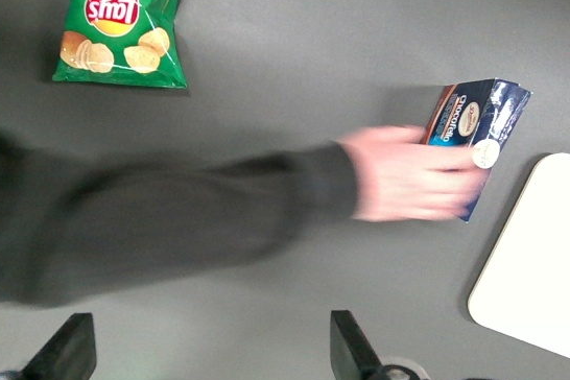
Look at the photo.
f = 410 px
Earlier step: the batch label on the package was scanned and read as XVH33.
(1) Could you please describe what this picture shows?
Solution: A person's arm in a dark sleeve reaches across a grey surface to hold a dark blue box, with a green bag of chips, a white object and the dark tips of a gripper also in view.
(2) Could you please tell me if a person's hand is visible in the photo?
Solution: Yes, it is.
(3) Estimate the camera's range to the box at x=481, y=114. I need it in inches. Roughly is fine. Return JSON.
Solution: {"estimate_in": 15}
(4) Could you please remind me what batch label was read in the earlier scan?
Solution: XVH33.
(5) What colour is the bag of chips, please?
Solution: Green.
